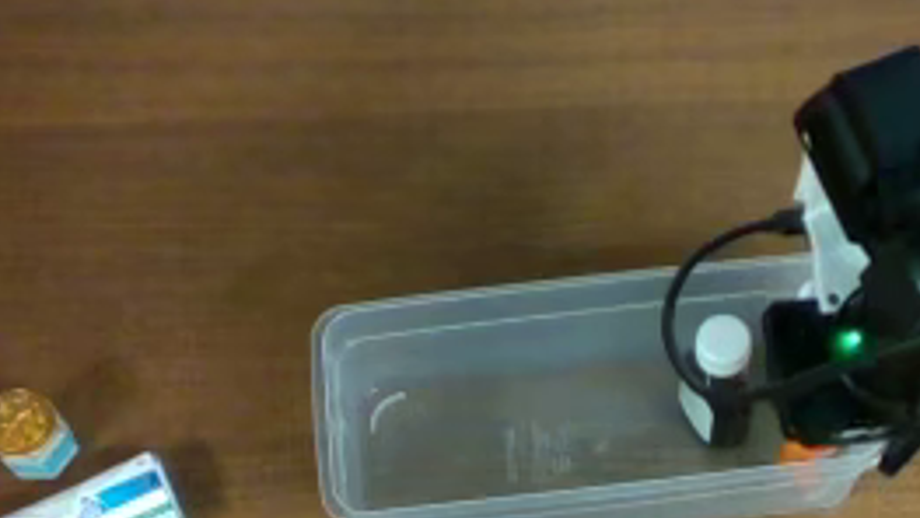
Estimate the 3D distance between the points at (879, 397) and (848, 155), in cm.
11.5
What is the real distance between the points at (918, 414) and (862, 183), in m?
0.132
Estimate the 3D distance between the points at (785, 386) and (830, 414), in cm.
2.4
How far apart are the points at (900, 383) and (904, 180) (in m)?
0.100
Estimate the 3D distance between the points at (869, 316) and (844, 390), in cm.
5.5
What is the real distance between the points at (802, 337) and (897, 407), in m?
0.054
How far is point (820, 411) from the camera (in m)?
0.727
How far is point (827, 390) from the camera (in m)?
0.731
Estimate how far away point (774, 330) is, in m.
0.734
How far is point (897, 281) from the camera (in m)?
0.587
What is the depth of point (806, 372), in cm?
73.1
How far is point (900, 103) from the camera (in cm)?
63.6
